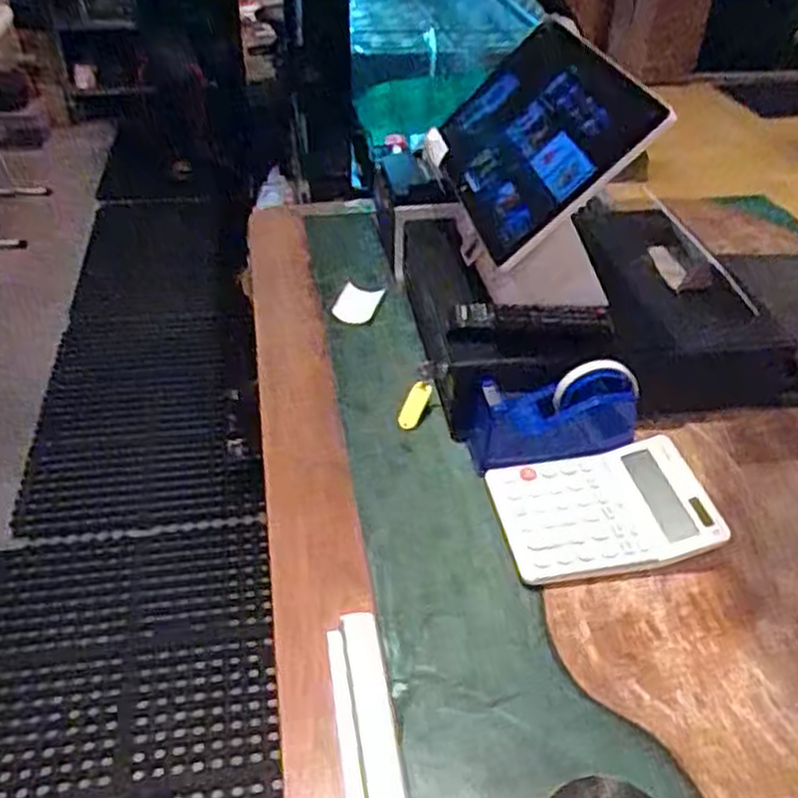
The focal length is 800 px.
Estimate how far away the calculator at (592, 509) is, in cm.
73.6
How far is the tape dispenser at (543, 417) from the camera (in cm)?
79.1
